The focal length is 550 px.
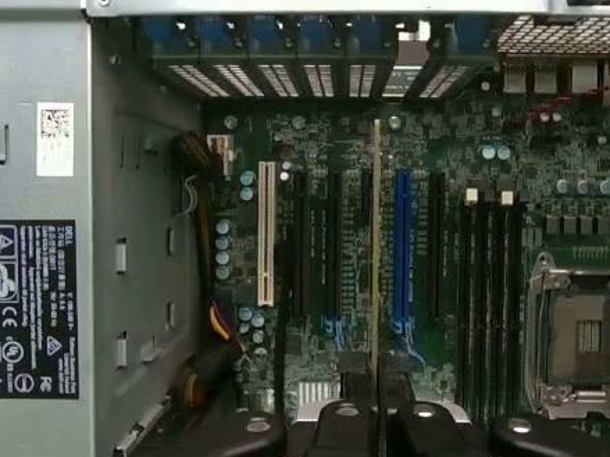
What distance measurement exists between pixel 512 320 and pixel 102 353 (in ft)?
0.77

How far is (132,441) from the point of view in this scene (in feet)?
0.76

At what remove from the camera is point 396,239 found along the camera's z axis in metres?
0.33

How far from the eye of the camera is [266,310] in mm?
341

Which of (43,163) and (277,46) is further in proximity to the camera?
(277,46)

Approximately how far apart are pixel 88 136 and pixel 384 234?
18.9 centimetres

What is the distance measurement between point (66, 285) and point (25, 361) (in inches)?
1.23

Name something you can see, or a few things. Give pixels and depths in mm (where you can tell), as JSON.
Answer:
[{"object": "processor socket", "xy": [588, 338], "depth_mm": 326}, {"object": "ram", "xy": [377, 253]}, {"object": "white end clips", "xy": [470, 197], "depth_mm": 310}]

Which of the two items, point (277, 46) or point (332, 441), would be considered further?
point (277, 46)

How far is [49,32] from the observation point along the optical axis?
19.2 centimetres

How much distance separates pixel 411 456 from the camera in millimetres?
97

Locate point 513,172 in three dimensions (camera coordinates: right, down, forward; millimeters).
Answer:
(127, -34, 325)

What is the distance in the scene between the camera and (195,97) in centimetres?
31.6

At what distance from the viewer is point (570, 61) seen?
29.1cm

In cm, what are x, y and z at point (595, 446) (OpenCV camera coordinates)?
(5.0, 3.7, 9.2)

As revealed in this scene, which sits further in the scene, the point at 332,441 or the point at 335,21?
the point at 335,21

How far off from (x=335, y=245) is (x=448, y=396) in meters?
0.12

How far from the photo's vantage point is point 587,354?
0.33 m
